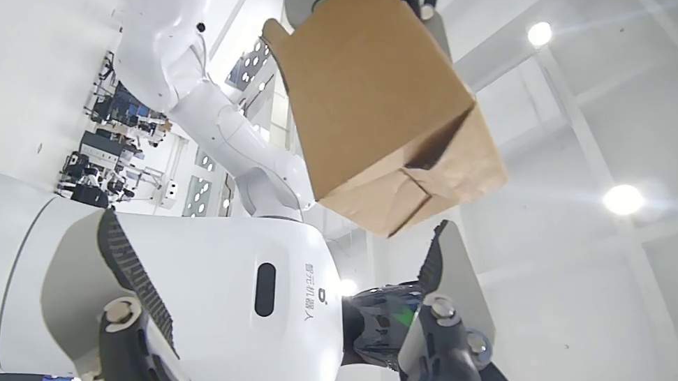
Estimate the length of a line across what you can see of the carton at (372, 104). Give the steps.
Actual size ≈ 7.7 cm
Edge pixels: (299, 137), (452, 69)
Size in pixels = √((452 - 299)² + (137 - 69)²) = 167 px
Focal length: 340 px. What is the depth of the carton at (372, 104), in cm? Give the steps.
Distance from the camera = focal length × actual size / size in pixels = 340 × 7.7 / 167 = 15.7 cm
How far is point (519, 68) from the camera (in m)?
4.343
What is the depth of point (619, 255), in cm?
324.8
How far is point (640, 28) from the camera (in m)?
3.321
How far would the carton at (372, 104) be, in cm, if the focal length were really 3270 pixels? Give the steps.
Distance from the camera = focal length × actual size / size in pixels = 3270 × 7.7 / 167 = 150.8 cm
